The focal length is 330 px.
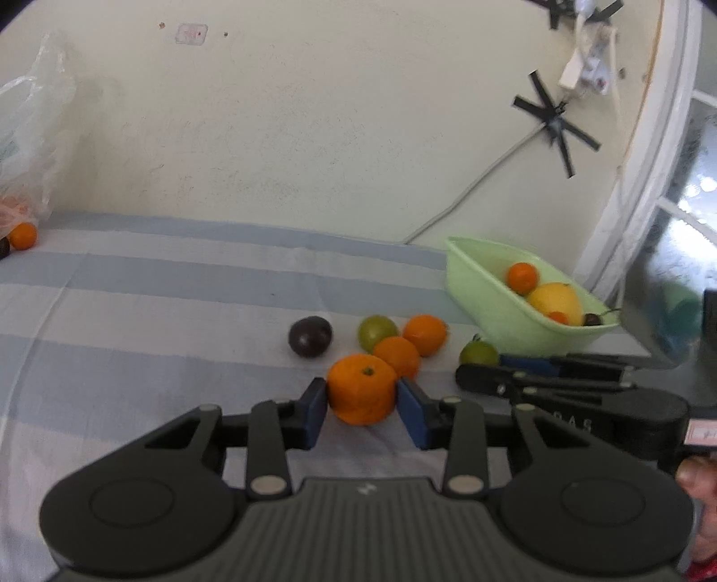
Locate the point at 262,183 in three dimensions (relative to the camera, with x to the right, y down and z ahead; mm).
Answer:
(-122, -146, 359)

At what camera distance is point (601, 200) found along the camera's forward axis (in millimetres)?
531

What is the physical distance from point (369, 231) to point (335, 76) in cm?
20.9

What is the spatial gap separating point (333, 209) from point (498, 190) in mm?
253

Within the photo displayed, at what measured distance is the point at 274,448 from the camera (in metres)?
0.073

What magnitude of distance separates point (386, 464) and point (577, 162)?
58.0cm

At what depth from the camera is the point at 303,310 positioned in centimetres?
24.7

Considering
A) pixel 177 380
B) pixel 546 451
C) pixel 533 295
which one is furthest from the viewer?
pixel 533 295

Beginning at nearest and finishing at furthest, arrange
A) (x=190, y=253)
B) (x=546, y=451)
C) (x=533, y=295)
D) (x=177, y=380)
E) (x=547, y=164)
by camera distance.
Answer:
(x=546, y=451), (x=177, y=380), (x=190, y=253), (x=533, y=295), (x=547, y=164)

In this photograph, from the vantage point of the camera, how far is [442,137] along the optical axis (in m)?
0.383

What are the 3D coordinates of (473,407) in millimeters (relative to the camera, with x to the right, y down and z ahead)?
(33, 31, 97)

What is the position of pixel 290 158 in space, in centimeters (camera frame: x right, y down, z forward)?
(-8.8, -17.2, 35.0)

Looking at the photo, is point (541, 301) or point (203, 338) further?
point (541, 301)

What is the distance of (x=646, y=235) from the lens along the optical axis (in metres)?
0.495

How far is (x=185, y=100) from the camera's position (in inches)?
10.57

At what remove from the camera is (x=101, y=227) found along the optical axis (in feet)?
0.879

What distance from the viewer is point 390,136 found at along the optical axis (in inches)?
14.45

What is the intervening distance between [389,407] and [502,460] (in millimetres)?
84

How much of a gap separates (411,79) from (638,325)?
63.8cm

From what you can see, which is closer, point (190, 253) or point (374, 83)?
point (190, 253)

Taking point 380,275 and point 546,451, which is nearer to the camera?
point 546,451

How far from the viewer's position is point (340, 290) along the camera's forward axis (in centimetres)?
28.9

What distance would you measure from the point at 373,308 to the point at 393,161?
0.217m
